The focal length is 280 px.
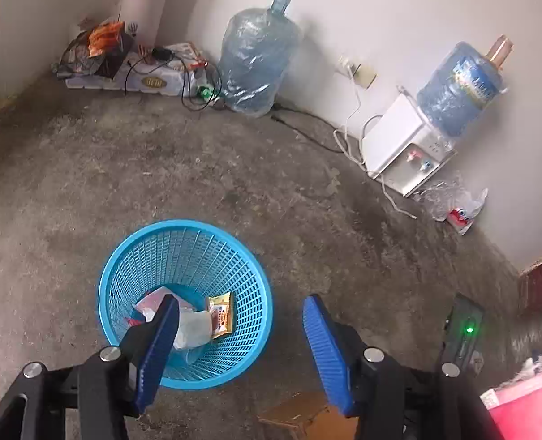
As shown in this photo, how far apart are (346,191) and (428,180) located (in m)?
0.52

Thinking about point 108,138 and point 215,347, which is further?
point 108,138

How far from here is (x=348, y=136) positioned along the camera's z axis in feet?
4.18

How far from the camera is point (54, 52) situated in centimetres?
70.5

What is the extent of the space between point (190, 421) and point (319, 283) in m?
0.48

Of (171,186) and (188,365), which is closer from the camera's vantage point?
(188,365)

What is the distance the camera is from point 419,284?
953mm

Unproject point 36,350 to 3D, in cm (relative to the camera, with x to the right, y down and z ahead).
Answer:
(-45.6, 25.7, 35.0)

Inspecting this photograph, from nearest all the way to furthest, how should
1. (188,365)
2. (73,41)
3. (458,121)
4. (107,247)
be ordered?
(188,365)
(107,247)
(73,41)
(458,121)

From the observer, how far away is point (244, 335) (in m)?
0.41

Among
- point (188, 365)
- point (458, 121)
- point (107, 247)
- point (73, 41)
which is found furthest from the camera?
point (458, 121)

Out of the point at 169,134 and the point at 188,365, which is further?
the point at 169,134

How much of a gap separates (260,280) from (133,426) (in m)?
0.39

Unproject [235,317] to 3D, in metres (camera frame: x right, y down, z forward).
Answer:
(-0.061, 0.174, 0.467)

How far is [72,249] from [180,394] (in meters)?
0.39

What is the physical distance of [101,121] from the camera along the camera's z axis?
2.340 feet

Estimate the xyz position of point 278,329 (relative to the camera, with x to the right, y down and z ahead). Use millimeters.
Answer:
(23, 259, 619)

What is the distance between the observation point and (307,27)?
909mm

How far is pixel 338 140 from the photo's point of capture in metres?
1.21

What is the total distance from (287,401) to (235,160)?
2.297ft

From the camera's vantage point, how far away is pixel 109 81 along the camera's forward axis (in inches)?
29.61

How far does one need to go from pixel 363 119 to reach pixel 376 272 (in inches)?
29.11

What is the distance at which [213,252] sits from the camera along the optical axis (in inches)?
18.26
